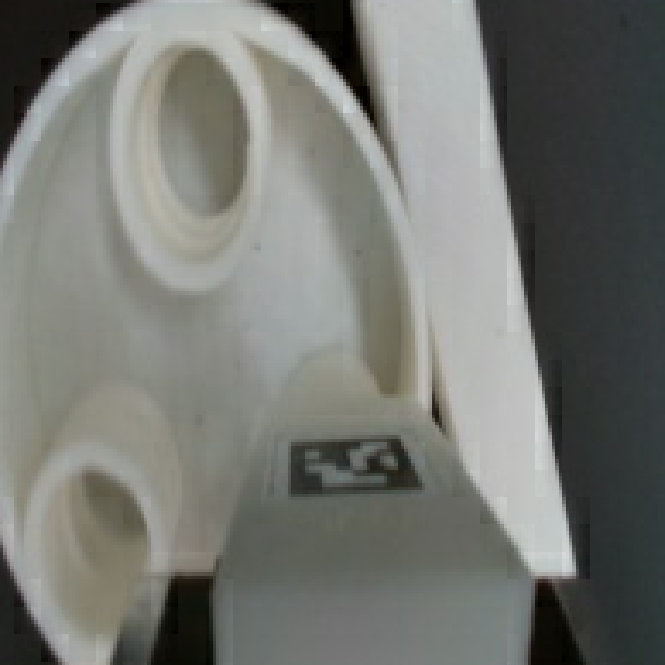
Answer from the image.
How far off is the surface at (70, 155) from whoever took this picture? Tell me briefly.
From the lens, the surface at (70, 155) is about 12.7cm away.
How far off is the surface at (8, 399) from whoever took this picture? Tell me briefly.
From the lens, the surface at (8, 399) is about 12.3cm away.
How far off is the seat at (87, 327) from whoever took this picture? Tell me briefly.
From the lens, the seat at (87, 327) is about 13.5cm away.
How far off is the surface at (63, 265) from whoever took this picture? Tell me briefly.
From the lens, the surface at (63, 265) is about 13.1cm away.
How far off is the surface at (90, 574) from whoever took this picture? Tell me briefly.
From the lens, the surface at (90, 574) is about 13.7cm away.
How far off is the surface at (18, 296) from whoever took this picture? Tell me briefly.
From the lens, the surface at (18, 296) is about 12.6cm away.
